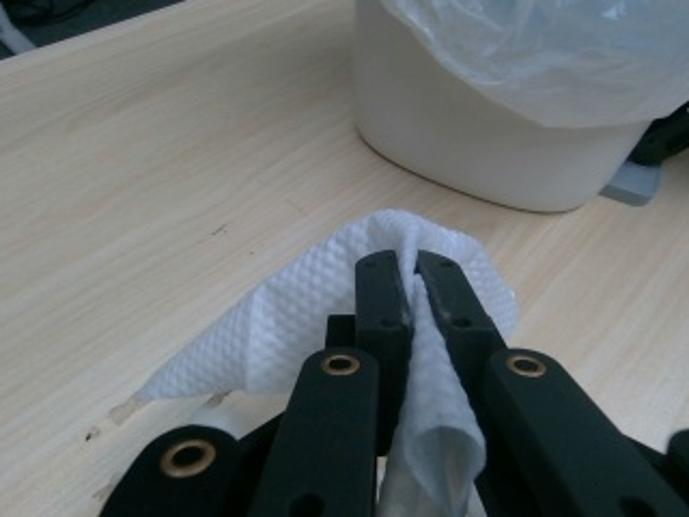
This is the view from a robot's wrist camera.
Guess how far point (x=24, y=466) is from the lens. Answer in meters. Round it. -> 0.19
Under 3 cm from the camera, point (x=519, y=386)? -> no
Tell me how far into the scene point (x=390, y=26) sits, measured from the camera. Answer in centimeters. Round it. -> 24
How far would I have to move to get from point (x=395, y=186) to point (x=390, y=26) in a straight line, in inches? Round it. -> 4
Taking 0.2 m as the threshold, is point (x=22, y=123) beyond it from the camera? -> yes
